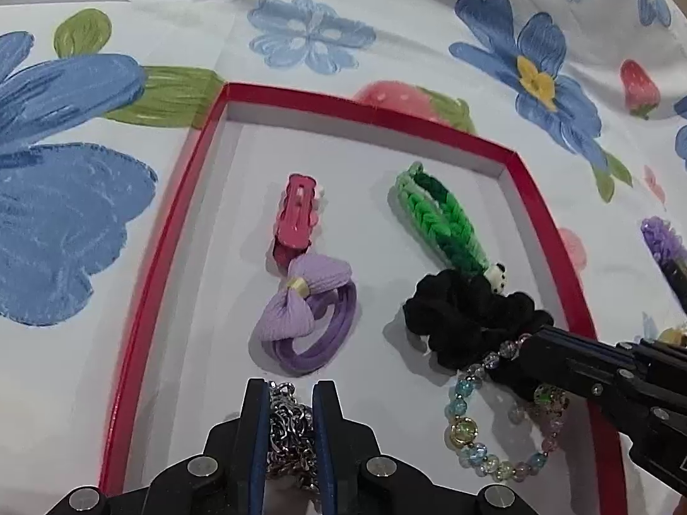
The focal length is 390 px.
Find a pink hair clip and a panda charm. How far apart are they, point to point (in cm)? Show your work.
Pink hair clip: pixel (298, 219), depth ≈ 18.3 cm
Panda charm: pixel (439, 219), depth ≈ 19.6 cm
Gap across the image ≈ 7.7 cm
Depth gap = 19.6 - 18.3 = 1.3 cm
Total distance = √(gap across the image² + depth gap²) = √(7.7² + 1.3²) = 7.8 cm
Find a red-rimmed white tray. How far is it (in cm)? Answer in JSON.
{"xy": [156, 283], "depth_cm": 14.1}
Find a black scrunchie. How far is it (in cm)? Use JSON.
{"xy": [464, 319], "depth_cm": 15.3}
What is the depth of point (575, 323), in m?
0.170
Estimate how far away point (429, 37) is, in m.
0.323
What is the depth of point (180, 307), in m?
0.153
